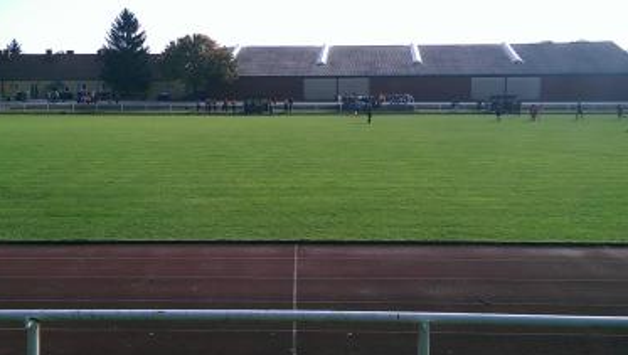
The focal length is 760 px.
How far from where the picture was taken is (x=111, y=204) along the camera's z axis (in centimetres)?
1676

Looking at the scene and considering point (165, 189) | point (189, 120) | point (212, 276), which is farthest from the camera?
point (189, 120)

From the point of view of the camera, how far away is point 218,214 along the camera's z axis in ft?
51.1

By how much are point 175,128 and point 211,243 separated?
30.9 metres

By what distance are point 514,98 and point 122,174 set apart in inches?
1954

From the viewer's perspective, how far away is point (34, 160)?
2531 cm

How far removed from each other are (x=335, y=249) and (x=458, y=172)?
34.0 ft

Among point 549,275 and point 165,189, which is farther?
point 165,189

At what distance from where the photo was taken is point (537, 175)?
21713 millimetres

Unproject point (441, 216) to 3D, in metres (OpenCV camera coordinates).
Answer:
(2.55, 0.77, 15.51)

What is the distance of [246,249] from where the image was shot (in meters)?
12.7

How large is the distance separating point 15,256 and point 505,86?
233 feet

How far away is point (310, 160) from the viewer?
83.7 ft

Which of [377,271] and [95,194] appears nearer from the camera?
[377,271]

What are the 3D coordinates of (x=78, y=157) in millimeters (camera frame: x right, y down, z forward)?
(-8237, -702, 26288)

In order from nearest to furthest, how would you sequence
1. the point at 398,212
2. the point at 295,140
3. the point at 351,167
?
the point at 398,212 < the point at 351,167 < the point at 295,140

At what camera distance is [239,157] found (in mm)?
26392

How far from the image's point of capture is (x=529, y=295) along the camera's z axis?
10445mm

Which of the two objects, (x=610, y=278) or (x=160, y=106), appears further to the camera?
(x=160, y=106)

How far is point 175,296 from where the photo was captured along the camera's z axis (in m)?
10.1

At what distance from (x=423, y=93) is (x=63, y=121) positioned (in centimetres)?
4096

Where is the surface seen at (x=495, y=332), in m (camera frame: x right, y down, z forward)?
(2.02, 1.72, 8.71)

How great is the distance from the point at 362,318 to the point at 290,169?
1871 cm
